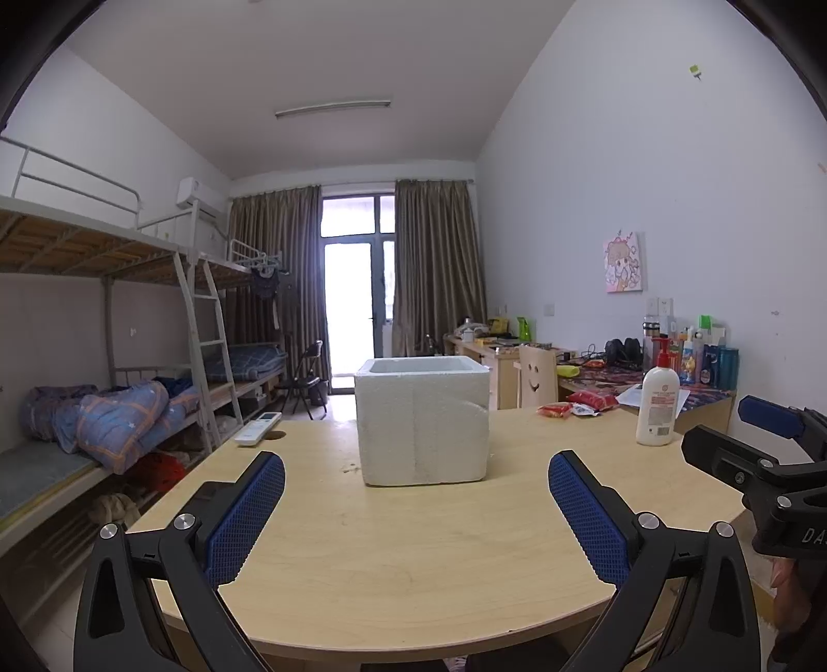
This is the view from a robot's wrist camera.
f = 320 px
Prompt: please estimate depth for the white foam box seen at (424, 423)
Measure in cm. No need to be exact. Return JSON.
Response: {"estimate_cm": 41}

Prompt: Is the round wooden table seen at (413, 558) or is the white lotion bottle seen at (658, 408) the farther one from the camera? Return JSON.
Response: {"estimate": "white lotion bottle"}

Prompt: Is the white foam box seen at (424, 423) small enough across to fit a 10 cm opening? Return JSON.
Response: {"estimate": false}

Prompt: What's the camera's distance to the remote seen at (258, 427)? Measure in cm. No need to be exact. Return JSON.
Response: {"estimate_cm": 61}

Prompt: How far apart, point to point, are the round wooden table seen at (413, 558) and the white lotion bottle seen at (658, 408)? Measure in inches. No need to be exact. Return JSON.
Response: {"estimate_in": 19}

